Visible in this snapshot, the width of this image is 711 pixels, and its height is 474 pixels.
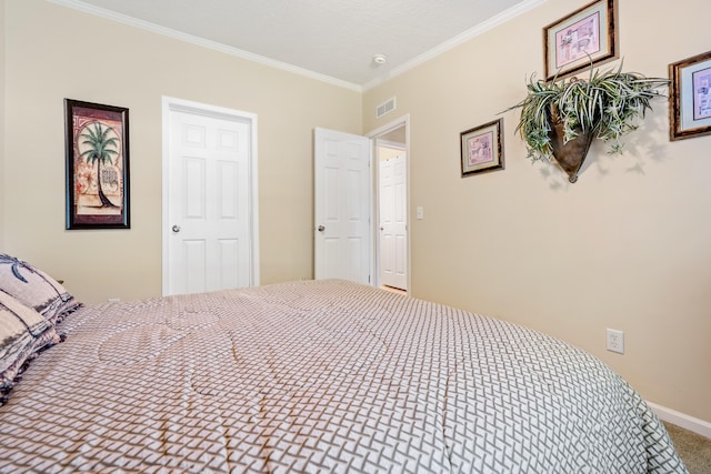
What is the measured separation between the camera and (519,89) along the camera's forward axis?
2.34 meters

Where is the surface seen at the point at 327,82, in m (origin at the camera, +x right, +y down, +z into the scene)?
(-0.32, -1.76, 3.65)

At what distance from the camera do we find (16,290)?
3.36ft

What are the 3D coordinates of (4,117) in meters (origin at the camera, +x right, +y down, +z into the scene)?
(-2.38, -0.82, 2.17)

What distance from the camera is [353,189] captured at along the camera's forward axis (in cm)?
375

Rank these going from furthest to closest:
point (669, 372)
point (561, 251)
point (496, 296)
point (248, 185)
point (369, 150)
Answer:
point (369, 150)
point (248, 185)
point (496, 296)
point (561, 251)
point (669, 372)

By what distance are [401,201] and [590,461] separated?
14.6ft

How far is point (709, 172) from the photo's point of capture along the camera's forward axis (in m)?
1.56

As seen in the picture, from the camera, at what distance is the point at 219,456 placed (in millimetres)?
464

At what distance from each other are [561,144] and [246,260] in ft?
9.17

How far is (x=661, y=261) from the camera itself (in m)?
1.71

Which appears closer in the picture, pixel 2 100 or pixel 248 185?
pixel 2 100

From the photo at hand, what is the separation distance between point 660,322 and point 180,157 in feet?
11.9

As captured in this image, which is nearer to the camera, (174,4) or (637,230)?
(637,230)

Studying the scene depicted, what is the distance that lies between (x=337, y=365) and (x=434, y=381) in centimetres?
23

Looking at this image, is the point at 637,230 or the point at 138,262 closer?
the point at 637,230

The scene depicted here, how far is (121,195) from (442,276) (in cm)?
280

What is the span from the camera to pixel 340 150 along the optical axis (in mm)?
3664

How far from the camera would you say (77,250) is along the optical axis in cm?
241

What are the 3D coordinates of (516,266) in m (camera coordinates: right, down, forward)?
(1.20, 0.23, 2.40)

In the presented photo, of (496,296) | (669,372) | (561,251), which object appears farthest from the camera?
(496,296)

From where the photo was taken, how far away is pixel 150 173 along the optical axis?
2697 millimetres

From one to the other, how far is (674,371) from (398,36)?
300 cm
